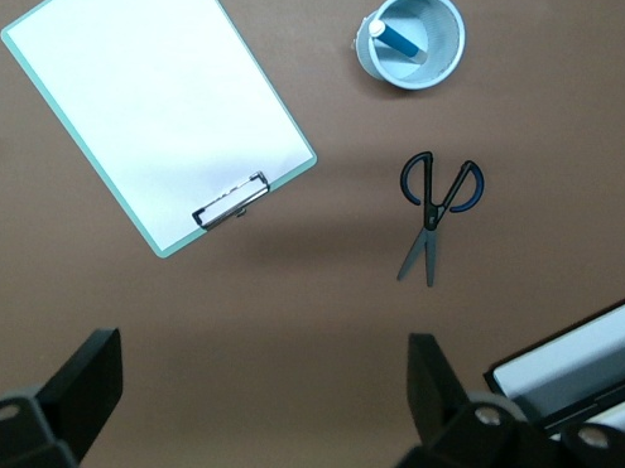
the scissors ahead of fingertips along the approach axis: 40.5 cm
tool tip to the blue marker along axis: 28.6 cm
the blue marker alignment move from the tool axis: 8.4 cm right; 14.7 cm up
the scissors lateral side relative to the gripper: Right
